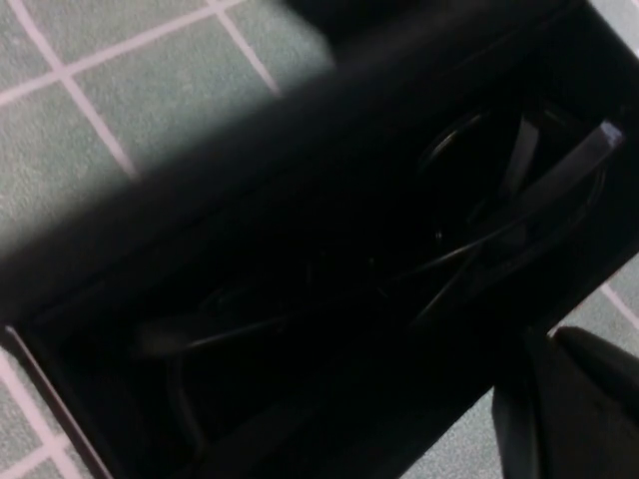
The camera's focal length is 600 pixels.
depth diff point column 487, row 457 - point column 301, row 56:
-3.0 cm
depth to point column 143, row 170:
15.1 cm
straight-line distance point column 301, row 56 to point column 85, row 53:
5.8 cm
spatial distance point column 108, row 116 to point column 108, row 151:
1.0 cm
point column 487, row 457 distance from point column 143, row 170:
10.9 cm
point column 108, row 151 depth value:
15.1 cm
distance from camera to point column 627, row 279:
16.9 cm
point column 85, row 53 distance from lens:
15.8 cm
